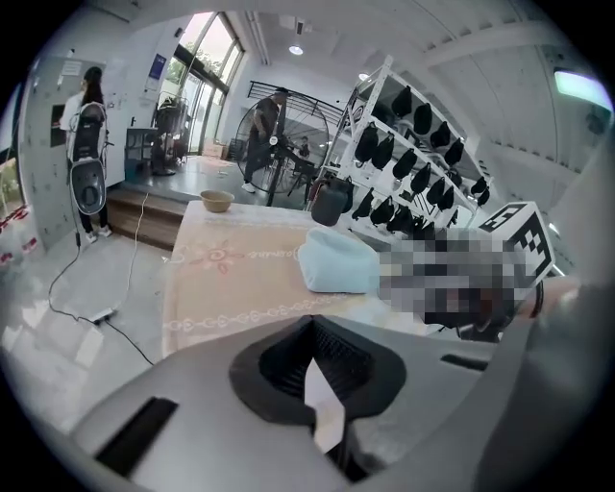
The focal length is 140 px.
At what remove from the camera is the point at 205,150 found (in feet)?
12.192

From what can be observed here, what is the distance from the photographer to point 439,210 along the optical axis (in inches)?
72.41

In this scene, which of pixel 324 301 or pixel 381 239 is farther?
pixel 381 239

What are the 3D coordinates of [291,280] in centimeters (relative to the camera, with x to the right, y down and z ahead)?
(-4.0, 8.2, 31.3)

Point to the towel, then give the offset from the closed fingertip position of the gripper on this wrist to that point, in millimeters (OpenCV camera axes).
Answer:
[337, 261], offset (54, -12, 203)

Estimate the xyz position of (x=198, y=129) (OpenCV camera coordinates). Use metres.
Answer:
(-3.432, -3.517, 3.108)

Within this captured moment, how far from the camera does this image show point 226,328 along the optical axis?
17.7 cm

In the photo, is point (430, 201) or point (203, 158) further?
point (203, 158)

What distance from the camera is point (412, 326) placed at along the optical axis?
0.986ft

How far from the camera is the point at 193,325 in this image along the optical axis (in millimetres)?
158

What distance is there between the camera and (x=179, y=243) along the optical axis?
26.6cm

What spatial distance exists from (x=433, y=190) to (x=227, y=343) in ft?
5.374

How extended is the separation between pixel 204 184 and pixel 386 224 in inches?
106.29

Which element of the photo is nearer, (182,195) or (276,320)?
(276,320)

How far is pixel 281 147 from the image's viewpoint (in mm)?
966

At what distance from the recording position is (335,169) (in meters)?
1.086

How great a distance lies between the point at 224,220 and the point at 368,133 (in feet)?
3.196

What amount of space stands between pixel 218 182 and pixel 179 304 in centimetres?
280.1
